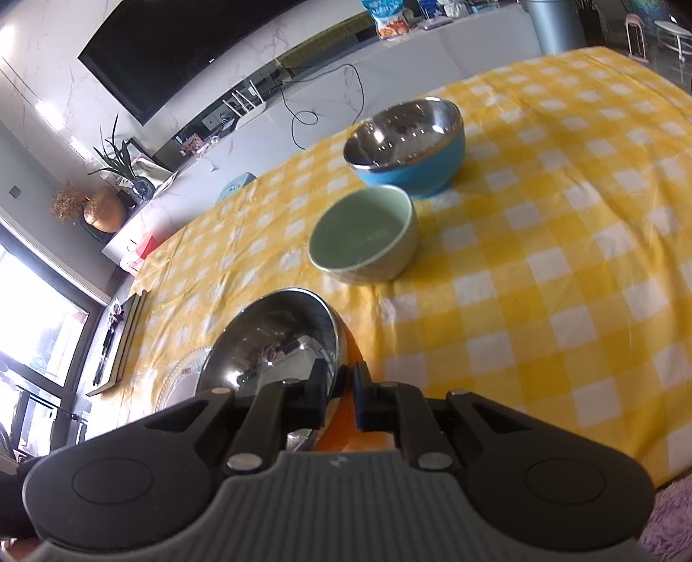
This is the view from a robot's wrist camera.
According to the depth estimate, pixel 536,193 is 0.239 meters from the camera.
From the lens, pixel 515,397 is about 0.171 meters away.
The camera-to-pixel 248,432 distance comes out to 0.067 meters.
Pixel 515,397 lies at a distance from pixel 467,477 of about 0.151 meters.
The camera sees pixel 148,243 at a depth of 1.757 meters.
